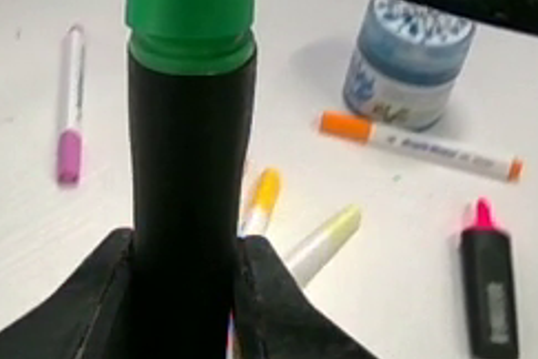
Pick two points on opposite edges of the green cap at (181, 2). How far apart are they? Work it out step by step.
True span ≈ 1.5 cm
Opposite edges: (127, 2), (253, 2)
Span in the image = 253 − 127 = 126 px
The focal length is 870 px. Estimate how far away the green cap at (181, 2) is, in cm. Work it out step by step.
Distance = focal length × true span / span in the image = 870 × 1.5 / 126 = 10.4 cm
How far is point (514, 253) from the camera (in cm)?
48.1
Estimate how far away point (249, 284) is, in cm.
11.4
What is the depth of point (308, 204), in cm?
48.7
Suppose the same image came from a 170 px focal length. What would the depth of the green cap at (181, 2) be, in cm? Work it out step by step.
Distance = focal length × true span / span in the image = 170 × 1.5 / 126 = 2.0 cm
